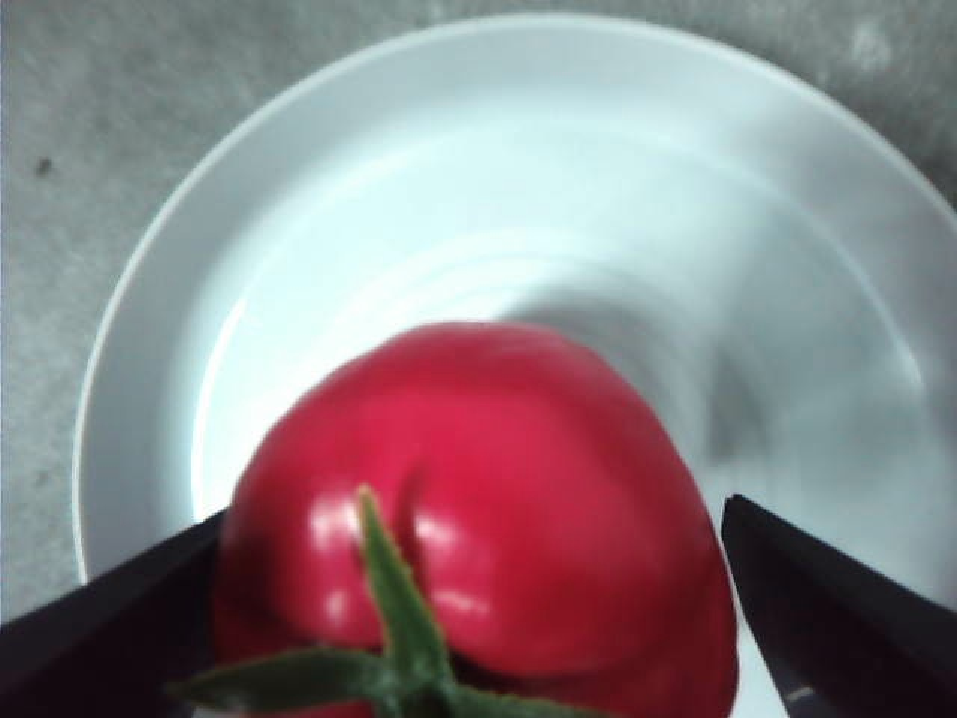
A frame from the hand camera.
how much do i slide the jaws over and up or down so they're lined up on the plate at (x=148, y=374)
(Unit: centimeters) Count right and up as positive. [-7.7, 1.4]
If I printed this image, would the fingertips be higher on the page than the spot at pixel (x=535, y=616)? yes
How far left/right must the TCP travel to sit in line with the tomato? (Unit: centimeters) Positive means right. -0.2
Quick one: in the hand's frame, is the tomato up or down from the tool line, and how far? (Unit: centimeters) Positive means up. 3.0
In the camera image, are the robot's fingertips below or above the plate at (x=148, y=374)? below
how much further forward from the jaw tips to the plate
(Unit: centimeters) 3.6
